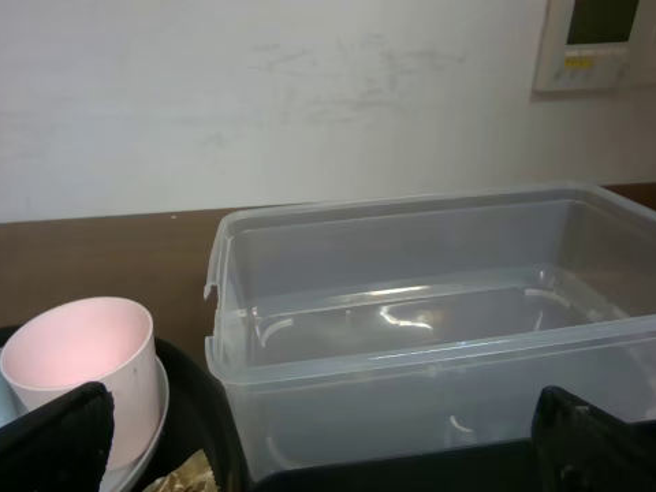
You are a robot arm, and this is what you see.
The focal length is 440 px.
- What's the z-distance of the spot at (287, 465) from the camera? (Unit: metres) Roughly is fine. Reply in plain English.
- It's roughly 0.24 meters from the lens.
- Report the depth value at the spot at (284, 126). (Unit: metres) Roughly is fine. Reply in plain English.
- Close to 0.58 meters.
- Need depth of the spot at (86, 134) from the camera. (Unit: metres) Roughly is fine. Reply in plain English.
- About 0.56 meters from the camera.
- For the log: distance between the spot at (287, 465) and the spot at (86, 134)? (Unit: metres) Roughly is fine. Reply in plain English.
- Straight line: 0.50 meters.
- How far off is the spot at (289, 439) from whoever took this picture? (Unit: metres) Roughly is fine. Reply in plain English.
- Estimated at 0.23 meters.
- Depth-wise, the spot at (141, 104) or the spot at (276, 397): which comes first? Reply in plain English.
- The nearer one is the spot at (276, 397).
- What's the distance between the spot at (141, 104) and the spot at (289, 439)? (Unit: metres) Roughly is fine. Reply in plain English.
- They're about 0.48 meters apart.
